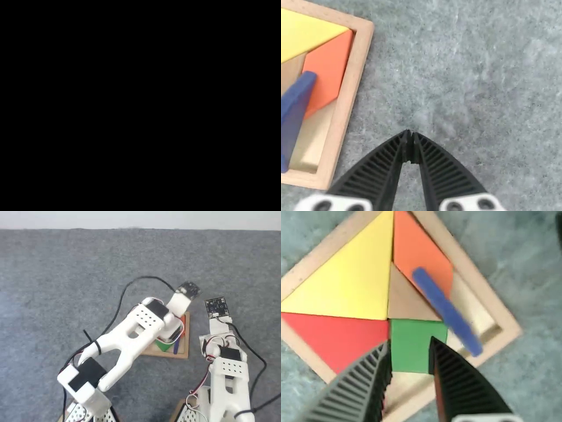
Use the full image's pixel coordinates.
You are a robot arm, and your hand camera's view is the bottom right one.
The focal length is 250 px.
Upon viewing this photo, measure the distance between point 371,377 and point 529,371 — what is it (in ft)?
0.395

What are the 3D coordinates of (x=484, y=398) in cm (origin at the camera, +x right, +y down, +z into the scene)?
(2.2, 2.9, 8.8)

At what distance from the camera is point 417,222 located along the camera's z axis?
0.147 metres

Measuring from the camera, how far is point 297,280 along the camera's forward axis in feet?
0.497

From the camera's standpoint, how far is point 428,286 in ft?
0.488

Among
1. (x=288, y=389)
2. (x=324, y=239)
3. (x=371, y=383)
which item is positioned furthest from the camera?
(x=288, y=389)

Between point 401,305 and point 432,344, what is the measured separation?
0.041m

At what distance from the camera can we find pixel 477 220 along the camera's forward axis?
0.494ft

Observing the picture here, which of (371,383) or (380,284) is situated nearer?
(371,383)

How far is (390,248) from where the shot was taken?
14.7 centimetres

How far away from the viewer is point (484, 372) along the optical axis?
0.173m

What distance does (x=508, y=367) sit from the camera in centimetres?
17.2

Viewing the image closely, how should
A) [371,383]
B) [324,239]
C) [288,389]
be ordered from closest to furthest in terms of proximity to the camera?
[371,383]
[324,239]
[288,389]

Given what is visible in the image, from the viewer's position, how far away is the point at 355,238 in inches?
5.75

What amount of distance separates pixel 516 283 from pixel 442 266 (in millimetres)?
49

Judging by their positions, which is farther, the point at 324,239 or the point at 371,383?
the point at 324,239

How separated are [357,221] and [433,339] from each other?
81mm

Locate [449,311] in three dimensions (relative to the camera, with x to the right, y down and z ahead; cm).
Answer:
(1.7, -0.3, 15.1)

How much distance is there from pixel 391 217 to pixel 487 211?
58 mm

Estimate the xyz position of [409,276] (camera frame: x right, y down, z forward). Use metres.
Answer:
(-0.007, -0.024, 0.150)

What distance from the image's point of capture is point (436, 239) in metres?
0.147

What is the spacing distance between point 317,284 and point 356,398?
9.1cm
